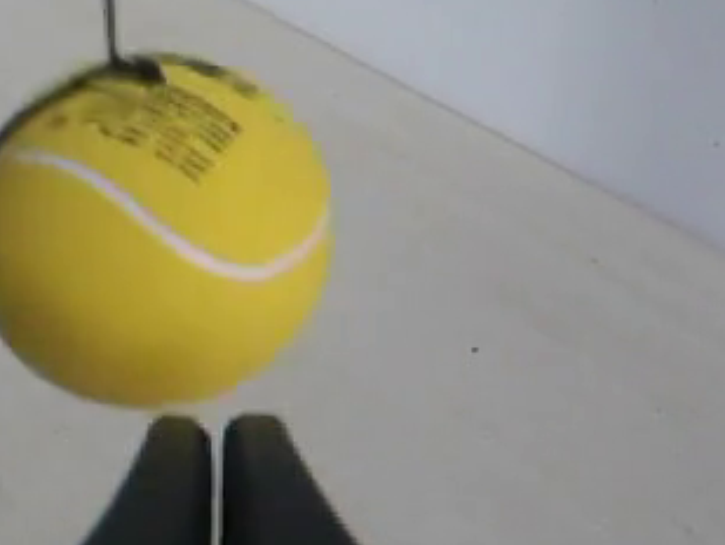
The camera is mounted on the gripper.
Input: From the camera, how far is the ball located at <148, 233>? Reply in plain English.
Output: It's roughly 11.4 centimeters from the lens.
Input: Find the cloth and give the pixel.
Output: This photo doesn't show any cloth.
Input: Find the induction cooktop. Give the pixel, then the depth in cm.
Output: I can't spot any induction cooktop.
